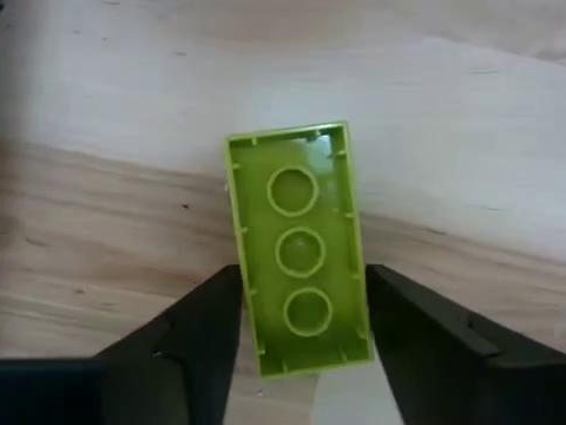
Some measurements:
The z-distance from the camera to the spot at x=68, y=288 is 0.106 meters.
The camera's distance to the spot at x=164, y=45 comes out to 0.105 meters.
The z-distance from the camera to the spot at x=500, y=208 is 0.116 meters.
